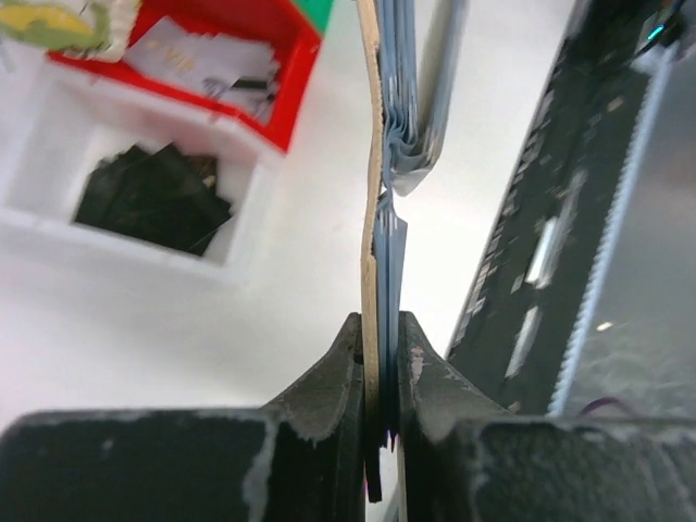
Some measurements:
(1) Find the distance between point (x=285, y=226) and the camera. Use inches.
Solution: 17.4in
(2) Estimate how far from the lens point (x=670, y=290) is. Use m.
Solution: 0.483m
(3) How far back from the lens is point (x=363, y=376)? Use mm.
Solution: 95mm
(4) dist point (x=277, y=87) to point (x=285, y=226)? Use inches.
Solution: 5.2in
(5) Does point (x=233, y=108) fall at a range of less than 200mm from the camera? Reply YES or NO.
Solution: NO
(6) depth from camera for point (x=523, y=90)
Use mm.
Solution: 493mm
